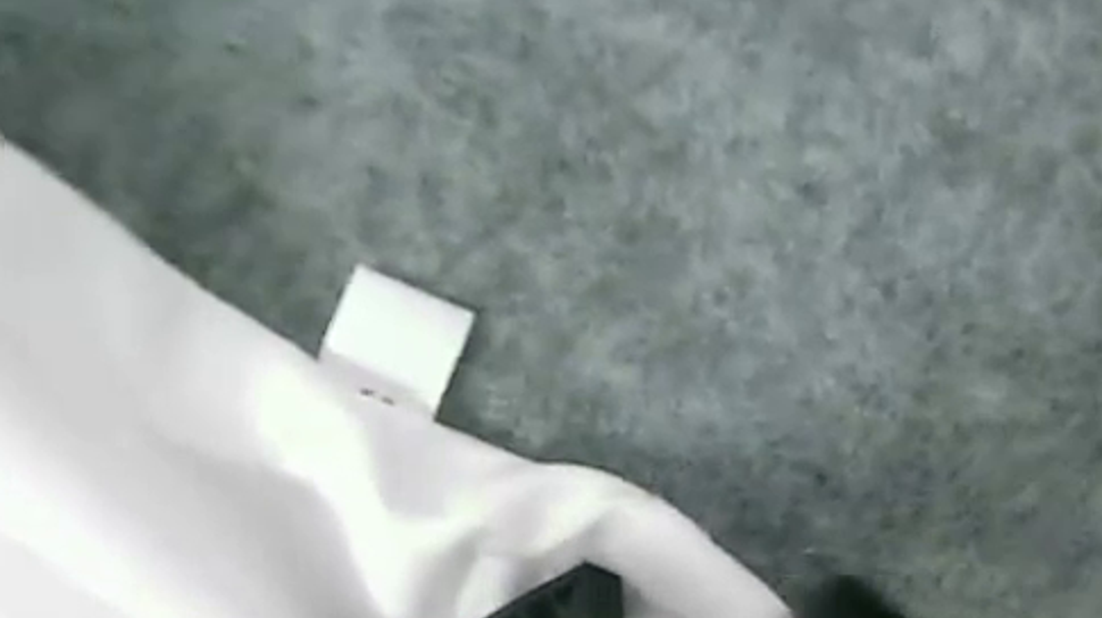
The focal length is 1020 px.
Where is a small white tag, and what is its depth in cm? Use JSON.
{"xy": [398, 341], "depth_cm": 11.3}
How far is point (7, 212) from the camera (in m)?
0.11
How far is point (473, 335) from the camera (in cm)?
11.4
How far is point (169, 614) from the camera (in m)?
0.11
